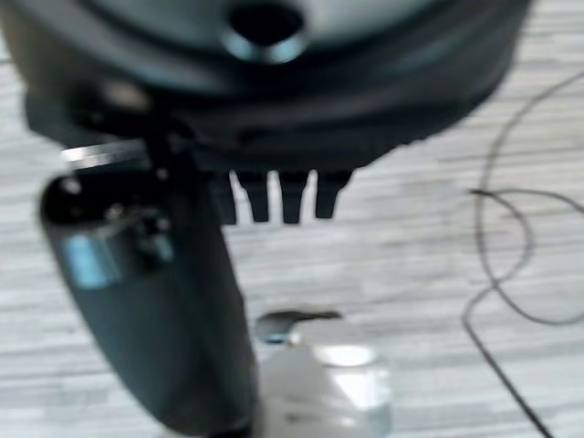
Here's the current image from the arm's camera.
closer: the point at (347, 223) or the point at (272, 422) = point at (272, 422)
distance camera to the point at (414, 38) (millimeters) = 38
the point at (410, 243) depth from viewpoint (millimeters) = 608
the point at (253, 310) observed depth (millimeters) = 598
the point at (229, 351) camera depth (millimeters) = 69
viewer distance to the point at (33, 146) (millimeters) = 630
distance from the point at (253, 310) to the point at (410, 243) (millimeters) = 375
